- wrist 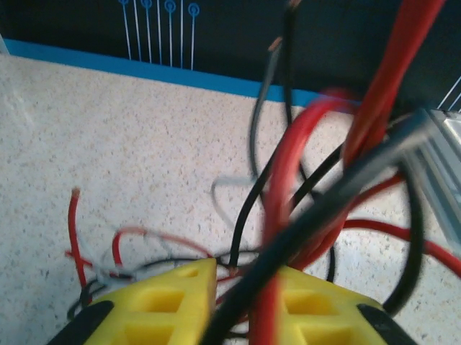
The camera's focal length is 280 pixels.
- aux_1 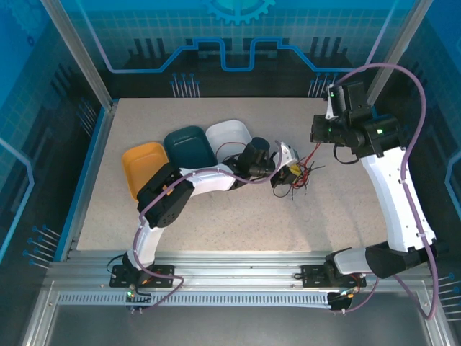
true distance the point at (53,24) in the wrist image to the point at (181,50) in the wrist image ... 21.9 cm.
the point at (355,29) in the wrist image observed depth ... 40.9 cm.
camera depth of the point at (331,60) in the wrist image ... 44.4 cm.
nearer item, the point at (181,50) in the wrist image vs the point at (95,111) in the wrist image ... The point at (95,111) in the wrist image.
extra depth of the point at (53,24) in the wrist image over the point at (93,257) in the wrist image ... 23.8 cm.
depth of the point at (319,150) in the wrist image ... 36.1 cm.
